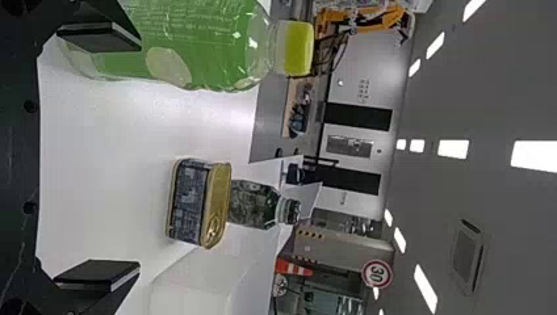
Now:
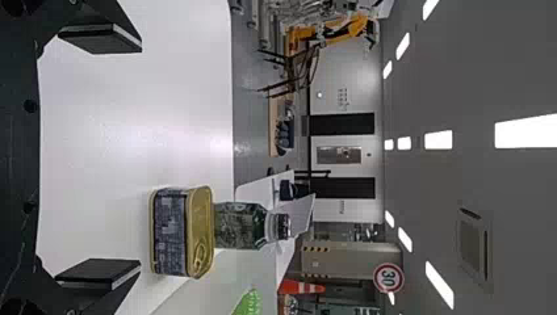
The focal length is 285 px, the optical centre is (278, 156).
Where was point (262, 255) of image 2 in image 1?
[268, 235]
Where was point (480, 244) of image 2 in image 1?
[473, 257]
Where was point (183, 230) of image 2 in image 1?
[201, 201]
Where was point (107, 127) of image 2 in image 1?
[146, 94]
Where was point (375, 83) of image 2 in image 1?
[399, 79]
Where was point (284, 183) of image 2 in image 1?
[292, 166]
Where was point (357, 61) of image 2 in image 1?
[385, 54]
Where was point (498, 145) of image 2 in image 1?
[514, 163]
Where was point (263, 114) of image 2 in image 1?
[281, 94]
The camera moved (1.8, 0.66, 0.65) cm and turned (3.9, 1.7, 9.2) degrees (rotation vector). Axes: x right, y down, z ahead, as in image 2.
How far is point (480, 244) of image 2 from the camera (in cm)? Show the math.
Match in image 1: (473, 257)
Lens distortion: small
With the camera's turn undone = (473, 257) rotated by (-3.9, -1.7, -9.2) degrees = (480, 245)
Disparity in y = 245 - 244 = 1 px, too small to triangulate
Estimated depth ≈ 347.4 cm
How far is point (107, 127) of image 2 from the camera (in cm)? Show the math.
Match in image 1: (146, 94)
Lens distortion: small
With the camera's turn undone = (146, 94) rotated by (-3.9, -1.7, -9.2) degrees = (130, 136)
Disparity in x = 130 - 107 = 23 px
Pixels from centre = 130 - 278 = -148 px
Depth = (focal length * move right - pixels from centre * move ahead) / disparity = (285 * 1.8 - (-148) * 0.65) / 23 = (513 - (-96.2)) / 23 = 609.2 / 23 = 26.5 cm
